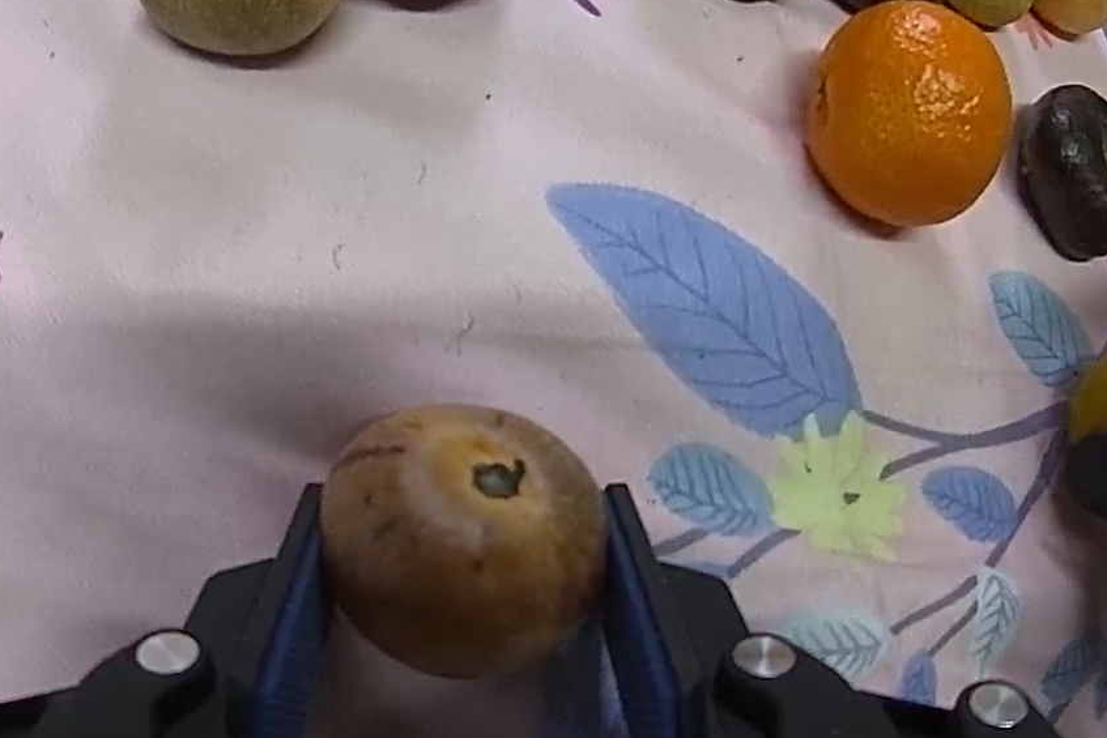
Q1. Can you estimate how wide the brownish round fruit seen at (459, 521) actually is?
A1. I'd say 0.038 metres.

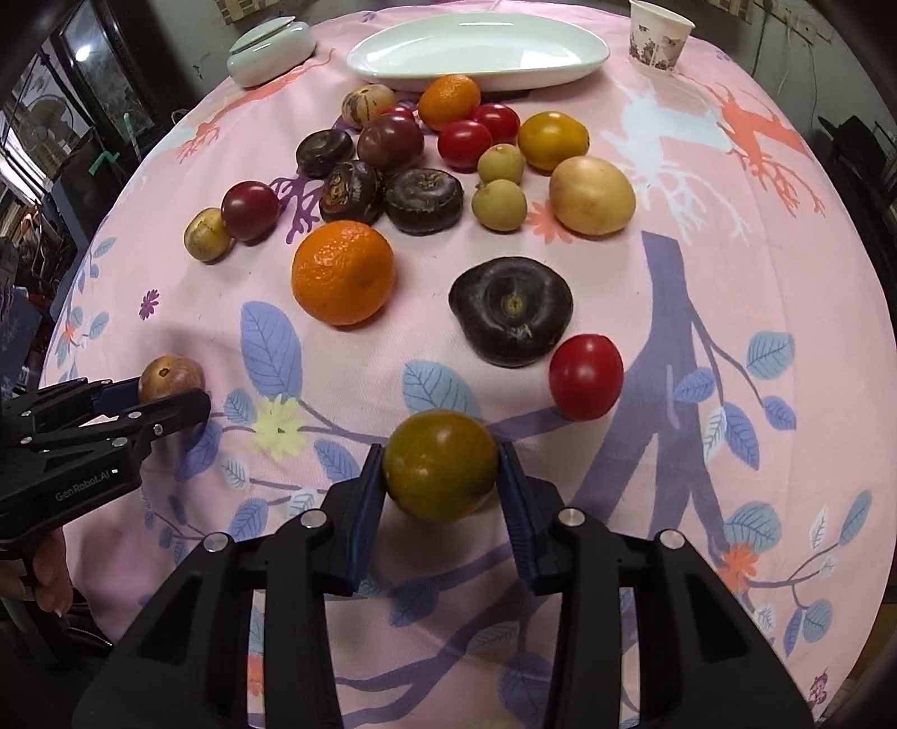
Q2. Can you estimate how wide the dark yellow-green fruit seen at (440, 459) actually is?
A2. I'd say 0.036 metres.

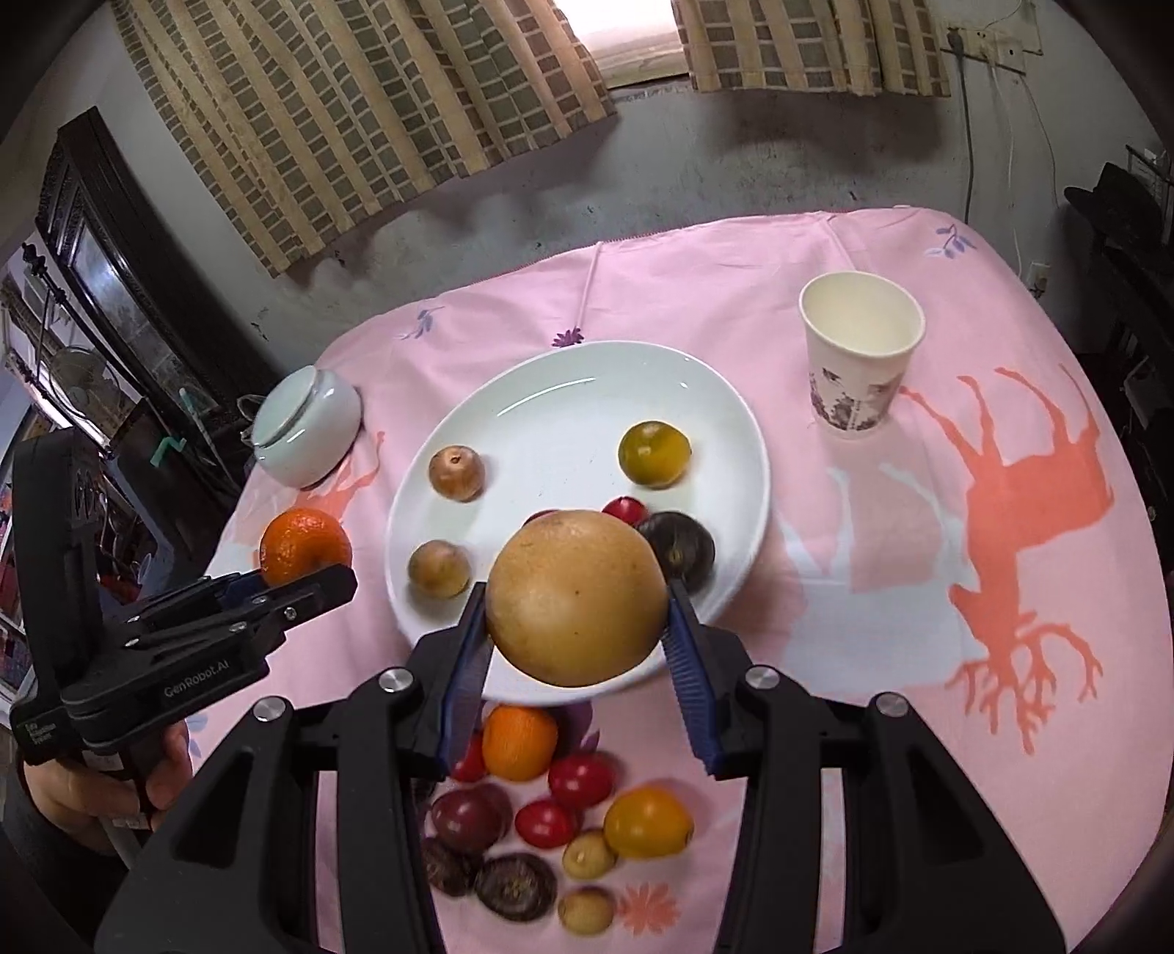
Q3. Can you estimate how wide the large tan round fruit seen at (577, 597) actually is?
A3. I'd say 0.044 metres.

